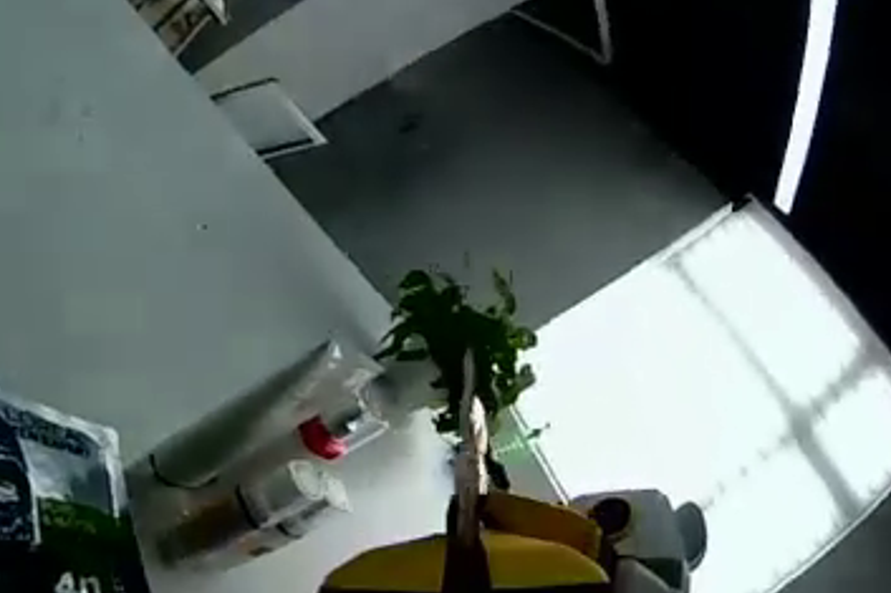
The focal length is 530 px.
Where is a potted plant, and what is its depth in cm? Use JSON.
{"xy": [437, 329], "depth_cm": 108.8}
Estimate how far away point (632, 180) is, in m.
2.92
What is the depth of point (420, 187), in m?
3.27
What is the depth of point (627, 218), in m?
2.84
